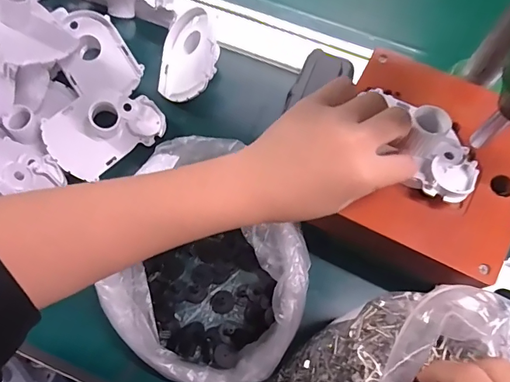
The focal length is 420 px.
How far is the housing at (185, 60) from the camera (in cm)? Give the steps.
Edges: (199, 7), (181, 102)
True size ≈ 9.2 cm
Size in the image = √((199 − 181)² + (102 − 7)²) = 97 px
Depth = focal length × true size / size in the image = 420 × 9.2 / 97 = 39.8 cm
